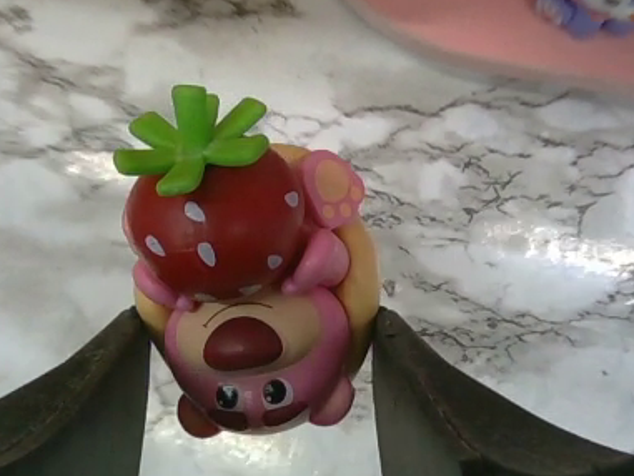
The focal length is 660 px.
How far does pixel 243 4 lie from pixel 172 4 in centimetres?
3.2

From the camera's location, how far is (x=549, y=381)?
0.25 m

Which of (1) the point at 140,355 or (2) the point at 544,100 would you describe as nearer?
(1) the point at 140,355

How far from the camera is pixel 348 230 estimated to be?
0.432 feet

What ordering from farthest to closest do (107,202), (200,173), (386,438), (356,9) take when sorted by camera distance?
1. (107,202)
2. (356,9)
3. (386,438)
4. (200,173)

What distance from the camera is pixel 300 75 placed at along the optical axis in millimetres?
270

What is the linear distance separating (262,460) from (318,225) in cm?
17.1

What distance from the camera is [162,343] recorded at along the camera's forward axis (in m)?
0.13

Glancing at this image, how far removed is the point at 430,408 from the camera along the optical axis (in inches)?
3.57

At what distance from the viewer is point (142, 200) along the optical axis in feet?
0.36

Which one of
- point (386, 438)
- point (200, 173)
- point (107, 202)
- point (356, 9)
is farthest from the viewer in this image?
point (107, 202)

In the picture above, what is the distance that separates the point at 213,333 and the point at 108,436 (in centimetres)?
2.5

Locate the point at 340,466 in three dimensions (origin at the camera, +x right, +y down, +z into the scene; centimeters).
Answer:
(0.9, 9.2, 26.1)

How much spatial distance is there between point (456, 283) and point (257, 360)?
15.6 centimetres

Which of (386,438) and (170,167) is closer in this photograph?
(170,167)

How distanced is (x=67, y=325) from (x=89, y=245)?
0.04 m

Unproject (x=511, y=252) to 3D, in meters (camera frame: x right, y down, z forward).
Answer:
(0.075, 0.006, 0.256)

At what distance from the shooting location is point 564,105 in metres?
0.26

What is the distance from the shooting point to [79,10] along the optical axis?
0.932 ft

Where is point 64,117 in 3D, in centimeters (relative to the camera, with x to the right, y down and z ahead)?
(-11.2, -5.3, 28.3)

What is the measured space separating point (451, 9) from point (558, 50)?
40 millimetres

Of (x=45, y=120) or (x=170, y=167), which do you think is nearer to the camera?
(x=170, y=167)

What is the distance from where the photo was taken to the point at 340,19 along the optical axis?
0.881 feet
